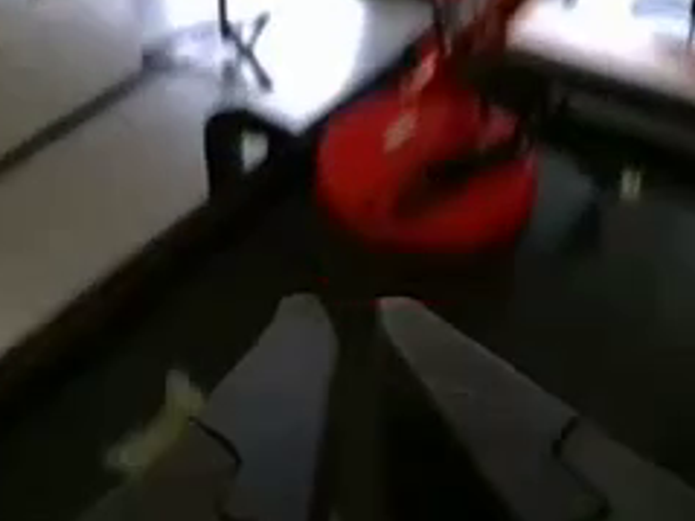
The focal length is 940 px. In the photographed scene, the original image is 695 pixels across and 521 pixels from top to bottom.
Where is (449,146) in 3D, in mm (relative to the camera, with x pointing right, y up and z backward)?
(64, 74, -613)

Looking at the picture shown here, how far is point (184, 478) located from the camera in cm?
6.5

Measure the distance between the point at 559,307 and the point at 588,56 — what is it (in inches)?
10.90

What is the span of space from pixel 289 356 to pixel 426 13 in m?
2.672

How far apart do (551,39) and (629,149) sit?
153 mm

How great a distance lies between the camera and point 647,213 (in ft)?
2.077

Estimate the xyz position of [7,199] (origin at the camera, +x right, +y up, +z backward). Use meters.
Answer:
(-0.765, 0.136, -2.042)

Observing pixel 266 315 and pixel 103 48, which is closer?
pixel 266 315

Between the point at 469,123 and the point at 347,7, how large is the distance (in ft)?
7.095

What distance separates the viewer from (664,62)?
2.456 feet

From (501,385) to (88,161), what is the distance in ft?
7.119

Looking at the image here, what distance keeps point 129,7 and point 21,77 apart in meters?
0.453

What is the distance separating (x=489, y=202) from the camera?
0.602m

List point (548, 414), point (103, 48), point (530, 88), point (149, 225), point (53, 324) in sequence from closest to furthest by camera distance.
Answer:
point (548, 414), point (53, 324), point (530, 88), point (149, 225), point (103, 48)

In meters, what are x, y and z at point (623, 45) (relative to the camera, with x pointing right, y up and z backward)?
(0.221, 0.176, -0.778)

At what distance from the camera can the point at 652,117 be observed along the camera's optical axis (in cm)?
69.6

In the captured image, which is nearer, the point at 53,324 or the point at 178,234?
the point at 53,324

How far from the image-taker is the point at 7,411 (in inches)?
19.66

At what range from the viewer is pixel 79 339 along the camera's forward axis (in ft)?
1.751

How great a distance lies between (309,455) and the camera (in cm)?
7.0

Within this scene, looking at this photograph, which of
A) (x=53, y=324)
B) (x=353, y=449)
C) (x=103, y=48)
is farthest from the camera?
(x=103, y=48)

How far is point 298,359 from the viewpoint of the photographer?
87 millimetres

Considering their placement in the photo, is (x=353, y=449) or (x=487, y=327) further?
(x=487, y=327)
